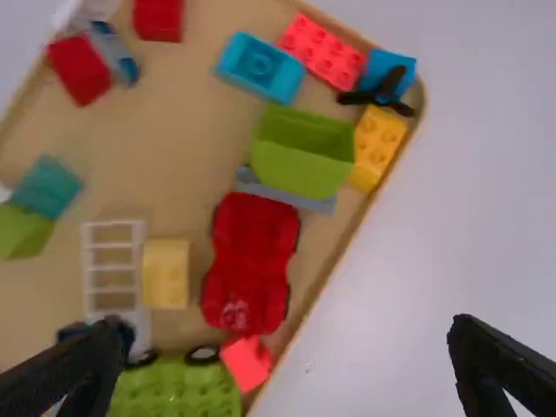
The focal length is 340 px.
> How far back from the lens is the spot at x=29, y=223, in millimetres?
Roughly 237 mm
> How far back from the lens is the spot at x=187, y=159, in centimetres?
Roughly 26.0 cm
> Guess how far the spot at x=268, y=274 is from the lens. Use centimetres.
Roughly 23.2 cm
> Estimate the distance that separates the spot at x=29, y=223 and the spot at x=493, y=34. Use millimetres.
Roughly 380 mm
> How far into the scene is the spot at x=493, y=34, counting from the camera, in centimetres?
Roughly 26.9 cm
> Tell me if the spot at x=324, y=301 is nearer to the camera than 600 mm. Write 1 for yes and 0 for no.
1
